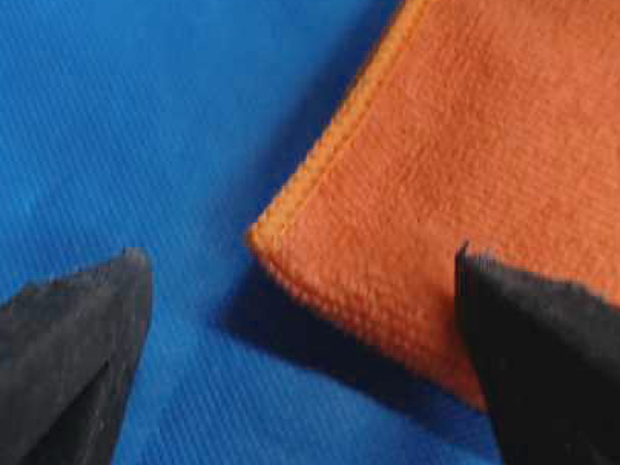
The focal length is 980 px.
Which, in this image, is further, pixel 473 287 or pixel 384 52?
pixel 384 52

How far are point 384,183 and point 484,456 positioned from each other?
5.2 cm

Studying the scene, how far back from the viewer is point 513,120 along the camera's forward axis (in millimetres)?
191

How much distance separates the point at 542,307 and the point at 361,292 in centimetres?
5.1

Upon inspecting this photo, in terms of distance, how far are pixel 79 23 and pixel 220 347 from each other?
0.231ft

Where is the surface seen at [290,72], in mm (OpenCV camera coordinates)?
(-4, -31, 191)

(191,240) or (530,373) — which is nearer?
(530,373)

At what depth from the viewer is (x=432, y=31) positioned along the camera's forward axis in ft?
0.649

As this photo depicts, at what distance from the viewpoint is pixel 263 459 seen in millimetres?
164

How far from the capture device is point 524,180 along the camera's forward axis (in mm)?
187

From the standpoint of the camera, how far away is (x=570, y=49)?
0.652ft

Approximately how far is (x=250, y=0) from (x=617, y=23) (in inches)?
2.95

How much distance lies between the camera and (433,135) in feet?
0.619

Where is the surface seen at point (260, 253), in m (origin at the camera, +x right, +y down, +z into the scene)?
(-0.008, 0.004, 0.165)

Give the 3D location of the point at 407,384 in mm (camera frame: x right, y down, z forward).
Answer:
(17, 27, 171)

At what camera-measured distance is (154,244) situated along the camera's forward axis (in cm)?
17.5

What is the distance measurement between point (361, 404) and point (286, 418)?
0.043 ft

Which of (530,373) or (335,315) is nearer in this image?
(530,373)

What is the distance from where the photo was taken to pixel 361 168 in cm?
18.3

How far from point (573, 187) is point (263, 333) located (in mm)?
65

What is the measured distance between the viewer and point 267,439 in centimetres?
16.5
